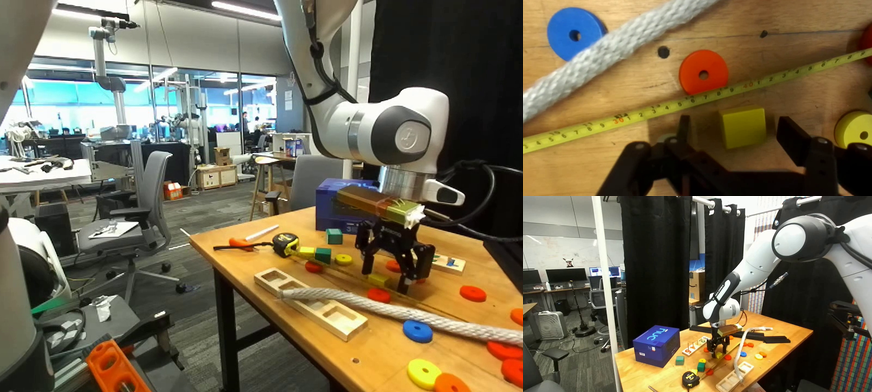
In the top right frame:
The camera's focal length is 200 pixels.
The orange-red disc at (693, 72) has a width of 3.6 centimetres.
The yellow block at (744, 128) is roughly 3.3 centimetres across.
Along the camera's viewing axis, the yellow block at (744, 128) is 14.8 centimetres out.
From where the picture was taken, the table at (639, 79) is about 15.4 centimetres away.
